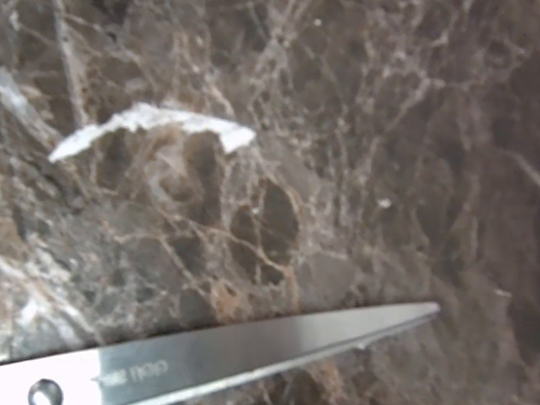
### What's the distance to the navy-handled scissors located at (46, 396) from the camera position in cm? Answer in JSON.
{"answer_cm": 9.2}

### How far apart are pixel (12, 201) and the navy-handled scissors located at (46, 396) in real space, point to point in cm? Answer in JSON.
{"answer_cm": 3.9}

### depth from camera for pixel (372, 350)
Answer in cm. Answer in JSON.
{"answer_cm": 9.6}

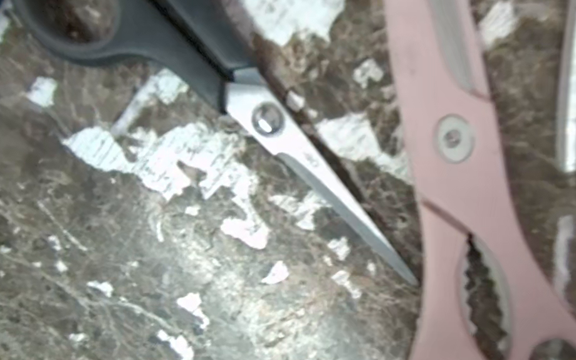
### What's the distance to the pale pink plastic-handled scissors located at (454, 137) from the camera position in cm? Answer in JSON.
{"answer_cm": 11.2}

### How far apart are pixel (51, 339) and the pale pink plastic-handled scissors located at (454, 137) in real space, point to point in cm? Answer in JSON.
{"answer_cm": 14.7}

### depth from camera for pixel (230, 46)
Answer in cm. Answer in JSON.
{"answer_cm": 13.1}

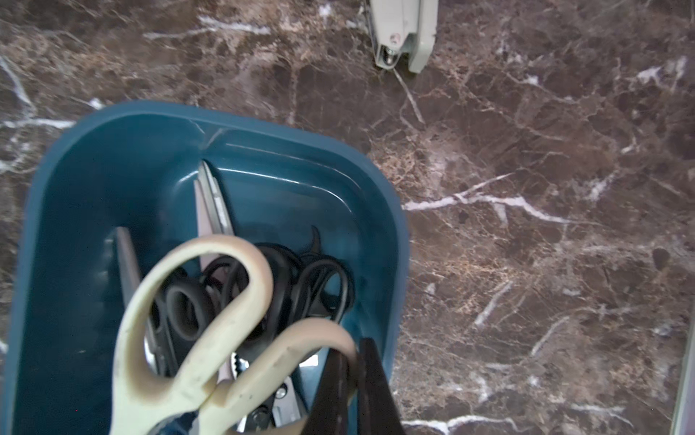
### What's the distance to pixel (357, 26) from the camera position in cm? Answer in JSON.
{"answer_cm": 17.3}

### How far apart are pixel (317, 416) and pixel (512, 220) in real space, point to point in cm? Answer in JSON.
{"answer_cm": 18.9}

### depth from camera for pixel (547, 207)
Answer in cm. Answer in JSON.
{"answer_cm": 18.9}

